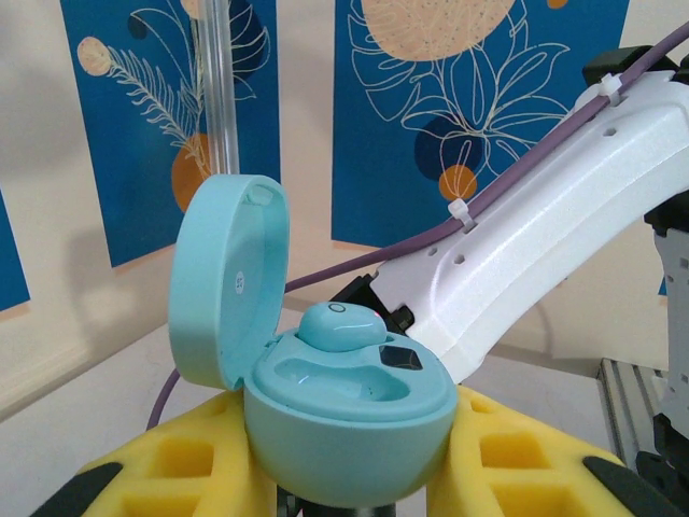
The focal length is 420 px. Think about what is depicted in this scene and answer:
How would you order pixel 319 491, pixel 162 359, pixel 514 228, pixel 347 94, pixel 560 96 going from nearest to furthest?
pixel 319 491 → pixel 514 228 → pixel 560 96 → pixel 162 359 → pixel 347 94

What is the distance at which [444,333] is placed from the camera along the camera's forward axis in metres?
0.195

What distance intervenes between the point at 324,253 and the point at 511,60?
1.498 feet

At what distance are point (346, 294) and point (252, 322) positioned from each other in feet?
0.456

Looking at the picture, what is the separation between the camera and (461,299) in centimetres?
19.5

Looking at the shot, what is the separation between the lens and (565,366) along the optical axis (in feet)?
2.335

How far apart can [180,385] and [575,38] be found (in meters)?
0.727

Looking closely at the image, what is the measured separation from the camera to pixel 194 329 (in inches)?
2.56

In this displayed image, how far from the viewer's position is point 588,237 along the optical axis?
0.666ft

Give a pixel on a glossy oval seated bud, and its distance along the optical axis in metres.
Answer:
[339,324], 0.092 metres

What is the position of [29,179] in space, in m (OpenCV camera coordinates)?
(-0.402, -0.100, 0.533)

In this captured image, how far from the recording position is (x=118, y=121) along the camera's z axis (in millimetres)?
636

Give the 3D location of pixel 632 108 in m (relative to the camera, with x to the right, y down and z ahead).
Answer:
(0.136, -0.071, 0.198)

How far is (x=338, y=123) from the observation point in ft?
2.434

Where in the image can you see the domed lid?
[228,280]

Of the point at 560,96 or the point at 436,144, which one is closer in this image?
the point at 560,96

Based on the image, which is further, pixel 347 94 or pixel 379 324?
pixel 347 94

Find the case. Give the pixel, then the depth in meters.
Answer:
[345, 425], 0.062 meters

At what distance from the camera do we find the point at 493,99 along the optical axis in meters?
0.633

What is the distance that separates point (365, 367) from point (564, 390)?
2.065 feet
